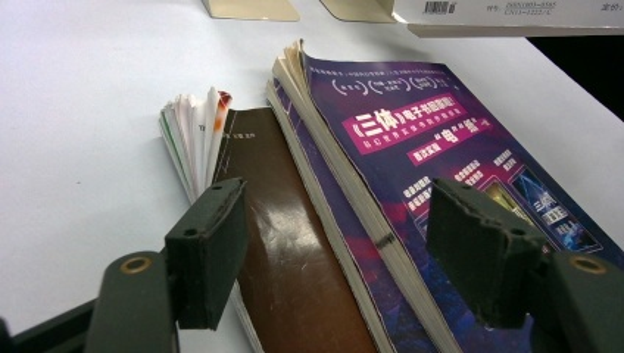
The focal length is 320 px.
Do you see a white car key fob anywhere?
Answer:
No.
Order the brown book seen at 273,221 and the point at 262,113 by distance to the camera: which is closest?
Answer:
The brown book seen at 273,221.
